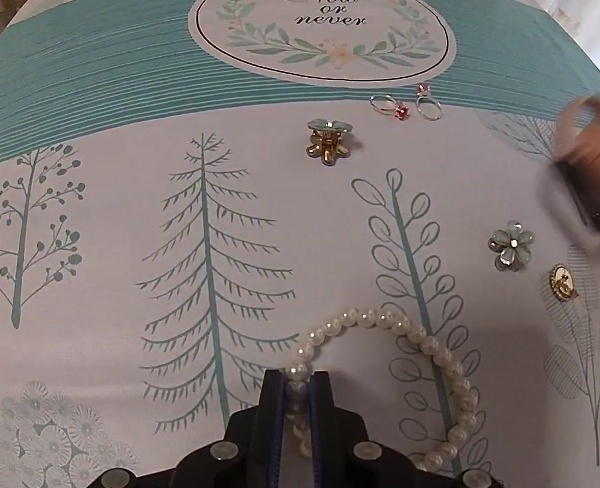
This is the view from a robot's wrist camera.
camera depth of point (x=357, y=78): 8 inches.
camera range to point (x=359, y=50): 8 inches.
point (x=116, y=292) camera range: 5 inches.
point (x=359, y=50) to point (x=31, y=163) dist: 9 inches.
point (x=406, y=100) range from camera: 8 inches.
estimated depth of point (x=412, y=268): 6 inches.
